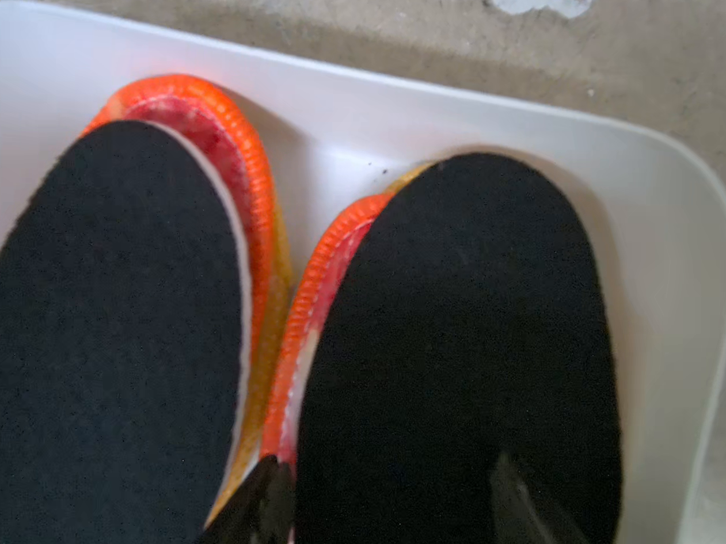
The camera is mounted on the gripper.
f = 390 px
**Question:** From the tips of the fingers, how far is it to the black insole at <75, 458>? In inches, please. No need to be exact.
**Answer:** 3 in

